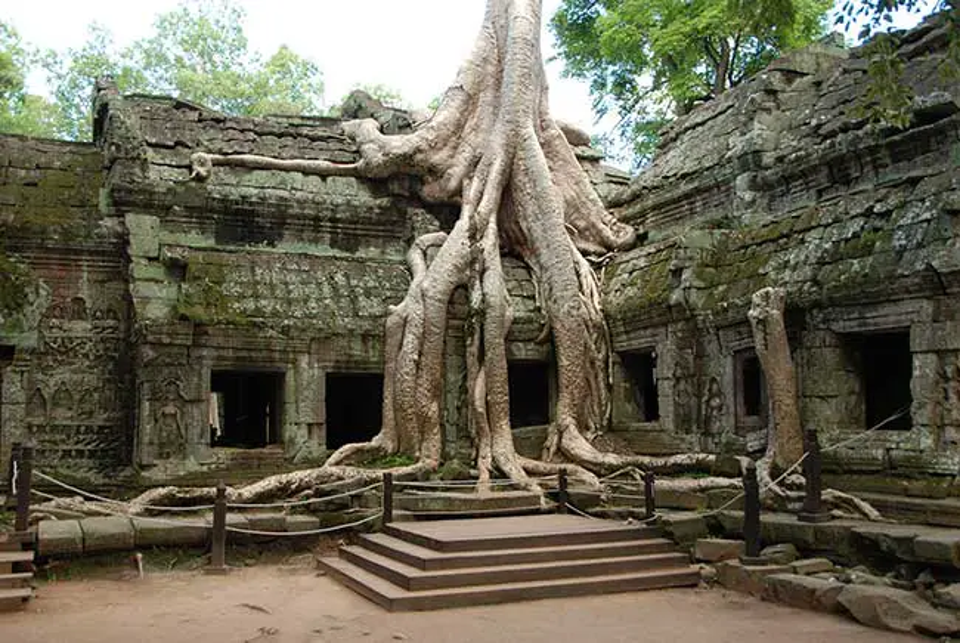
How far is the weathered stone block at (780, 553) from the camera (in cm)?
732.4
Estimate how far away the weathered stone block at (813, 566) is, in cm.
694.5
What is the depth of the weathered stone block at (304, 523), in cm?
889.8
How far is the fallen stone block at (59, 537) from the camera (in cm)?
777.3
